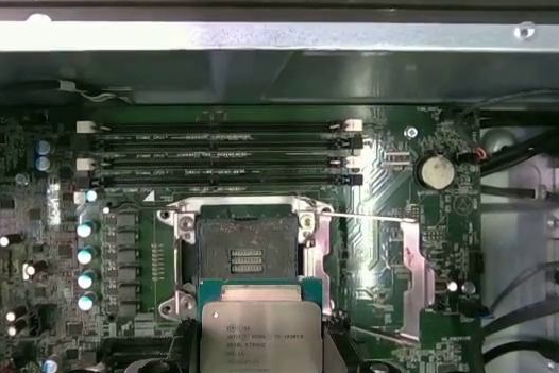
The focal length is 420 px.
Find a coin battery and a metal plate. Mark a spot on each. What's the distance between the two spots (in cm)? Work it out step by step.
Coin battery: pixel (436, 172), depth: about 24.8 cm
Metal plate: pixel (418, 271), depth: about 19.9 cm
Difference in the image plane: about 5.7 cm
Depth difference = 24.8 - 19.9 = 4.9 cm
Distance = sqrt(difference in the image plane^2 + depth difference^2) = sqrt(5.7^2 + 4.9^2) = 7.5 cm
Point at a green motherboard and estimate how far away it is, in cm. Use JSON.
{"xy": [375, 176], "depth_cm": 25.3}
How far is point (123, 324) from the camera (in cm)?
24.6
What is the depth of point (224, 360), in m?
0.15
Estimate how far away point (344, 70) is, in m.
0.17
